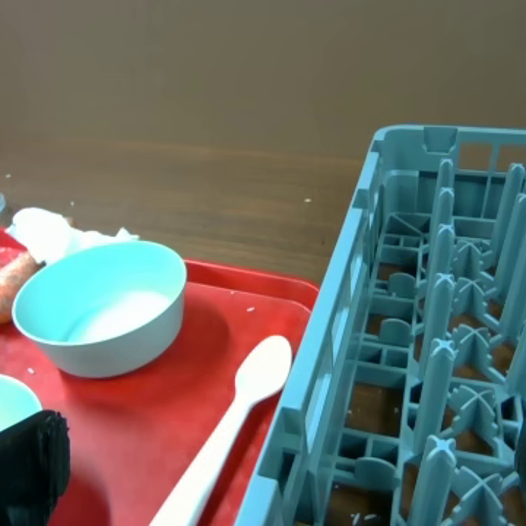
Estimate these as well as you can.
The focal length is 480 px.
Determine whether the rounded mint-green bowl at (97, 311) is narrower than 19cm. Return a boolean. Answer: True
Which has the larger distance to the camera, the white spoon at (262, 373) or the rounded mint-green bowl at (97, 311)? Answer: rounded mint-green bowl
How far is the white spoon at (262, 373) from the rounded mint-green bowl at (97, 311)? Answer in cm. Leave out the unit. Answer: 15.7
